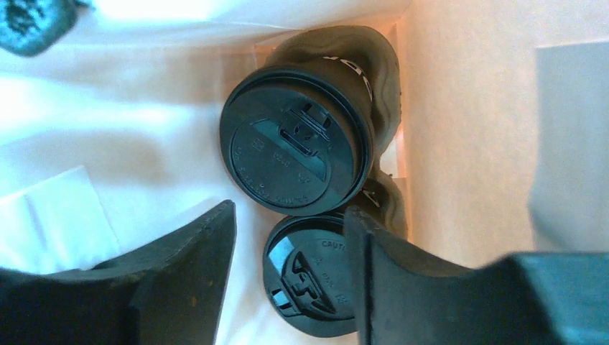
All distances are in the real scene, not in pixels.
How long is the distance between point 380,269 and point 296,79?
8.7 cm

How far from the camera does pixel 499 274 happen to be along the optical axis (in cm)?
3.7

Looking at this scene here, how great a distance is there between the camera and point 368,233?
10.0 centimetres

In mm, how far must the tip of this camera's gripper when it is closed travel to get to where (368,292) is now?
65

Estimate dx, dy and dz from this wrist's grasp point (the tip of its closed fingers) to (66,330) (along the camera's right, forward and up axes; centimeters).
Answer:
(-3.1, -10.1, -0.7)

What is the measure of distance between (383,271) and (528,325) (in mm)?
47

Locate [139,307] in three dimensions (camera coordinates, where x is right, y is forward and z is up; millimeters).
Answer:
(-33, 63, -28)

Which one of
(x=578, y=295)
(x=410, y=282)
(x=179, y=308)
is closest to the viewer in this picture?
(x=578, y=295)

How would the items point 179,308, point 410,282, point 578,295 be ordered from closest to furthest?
1. point 578,295
2. point 410,282
3. point 179,308

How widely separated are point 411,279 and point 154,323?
5.7cm

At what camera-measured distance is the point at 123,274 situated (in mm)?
61

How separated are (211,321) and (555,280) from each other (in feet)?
0.354

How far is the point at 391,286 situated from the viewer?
0.071 metres

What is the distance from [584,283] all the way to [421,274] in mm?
29

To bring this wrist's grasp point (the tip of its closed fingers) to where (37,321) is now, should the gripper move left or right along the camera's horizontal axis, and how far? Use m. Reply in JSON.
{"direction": "left", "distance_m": 0.031}

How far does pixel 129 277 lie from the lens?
6.0cm

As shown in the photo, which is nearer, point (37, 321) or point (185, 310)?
point (37, 321)

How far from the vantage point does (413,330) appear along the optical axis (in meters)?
0.062

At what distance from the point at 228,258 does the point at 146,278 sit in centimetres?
6.9

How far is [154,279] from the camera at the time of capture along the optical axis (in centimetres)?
6.9

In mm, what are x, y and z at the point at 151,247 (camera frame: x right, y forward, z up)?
(-44, 90, -23)

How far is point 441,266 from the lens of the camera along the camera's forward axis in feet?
0.240

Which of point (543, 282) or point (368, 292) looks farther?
point (368, 292)

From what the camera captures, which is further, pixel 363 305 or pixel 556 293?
pixel 363 305

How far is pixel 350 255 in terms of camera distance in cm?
12.7

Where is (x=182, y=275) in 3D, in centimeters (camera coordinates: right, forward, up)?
(-3.3, 8.5, -2.9)
